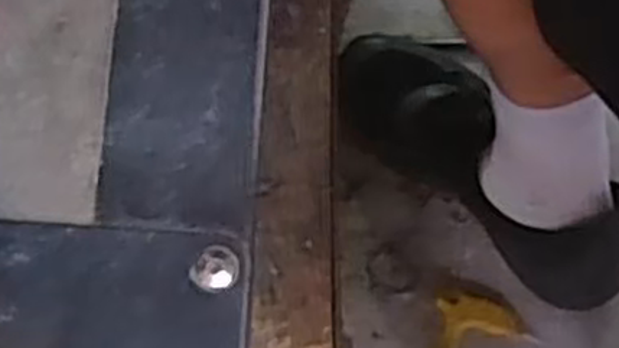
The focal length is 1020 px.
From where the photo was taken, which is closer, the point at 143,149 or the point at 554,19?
the point at 143,149

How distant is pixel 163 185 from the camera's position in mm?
351

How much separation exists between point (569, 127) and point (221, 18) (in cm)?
35.7

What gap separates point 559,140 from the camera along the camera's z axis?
675mm

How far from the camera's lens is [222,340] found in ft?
1.08

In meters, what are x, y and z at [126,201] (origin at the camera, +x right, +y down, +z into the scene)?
(-0.063, 0.009, 0.349)

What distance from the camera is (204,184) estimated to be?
0.35 meters

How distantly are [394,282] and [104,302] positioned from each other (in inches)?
19.92

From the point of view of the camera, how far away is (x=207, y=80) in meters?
0.36

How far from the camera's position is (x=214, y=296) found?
33.6cm

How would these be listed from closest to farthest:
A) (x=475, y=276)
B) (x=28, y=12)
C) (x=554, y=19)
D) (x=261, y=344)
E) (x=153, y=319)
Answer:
(x=153, y=319) < (x=28, y=12) < (x=261, y=344) < (x=554, y=19) < (x=475, y=276)

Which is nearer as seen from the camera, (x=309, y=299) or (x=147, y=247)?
(x=147, y=247)

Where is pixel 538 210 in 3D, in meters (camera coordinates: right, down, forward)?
(0.164, 0.026, 0.732)

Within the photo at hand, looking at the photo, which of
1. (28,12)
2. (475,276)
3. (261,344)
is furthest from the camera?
(475,276)

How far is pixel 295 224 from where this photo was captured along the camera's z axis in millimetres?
442

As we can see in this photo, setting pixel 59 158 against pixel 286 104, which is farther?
pixel 286 104

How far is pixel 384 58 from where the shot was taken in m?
0.85

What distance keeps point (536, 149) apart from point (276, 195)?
288mm

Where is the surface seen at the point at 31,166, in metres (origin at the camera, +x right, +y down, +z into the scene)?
(-0.096, -0.002, 0.351)

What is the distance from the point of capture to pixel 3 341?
329mm

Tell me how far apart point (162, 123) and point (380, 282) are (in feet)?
1.59

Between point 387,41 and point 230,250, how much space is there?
552 millimetres

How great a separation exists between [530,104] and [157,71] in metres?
0.35
